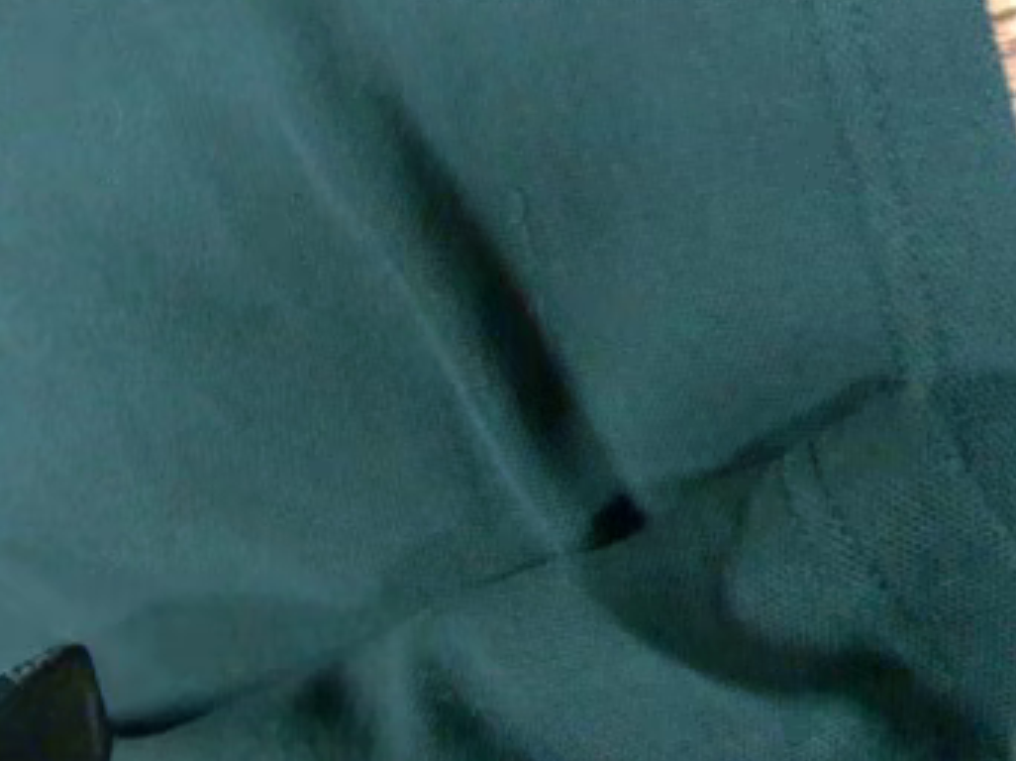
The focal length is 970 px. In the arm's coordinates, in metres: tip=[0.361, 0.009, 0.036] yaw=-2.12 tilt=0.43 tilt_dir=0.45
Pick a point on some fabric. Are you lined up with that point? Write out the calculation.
Fabric: at (352, 304)
Spot straight below the gripper: (700, 534)
Offset right in the image ≈ -0.056 m
Offset up in the image ≈ 0.029 m
Image right, in the arm's axes = (cos(yaw), sin(yaw)) = (cos(-2.12), sin(-2.12)) = (-0.522, -0.853)
Image up, in the arm's axes = (-sin(yaw), cos(yaw)) = (0.853, -0.522)
Move = offset right × image right + offset up × image up = -0.056 × (-0.522, -0.853) + 0.029 × (0.853, -0.522) = (0.054, 0.033) m
Target = tip + move = (0.361, 0.009) + (0.054, 0.033) = (0.415, 0.042) m
Distance to move = √(0.054² + 0.033²) = 0.063 m
Lined up (within 0.02 m)? 0.063 ≥ 0.02, so no
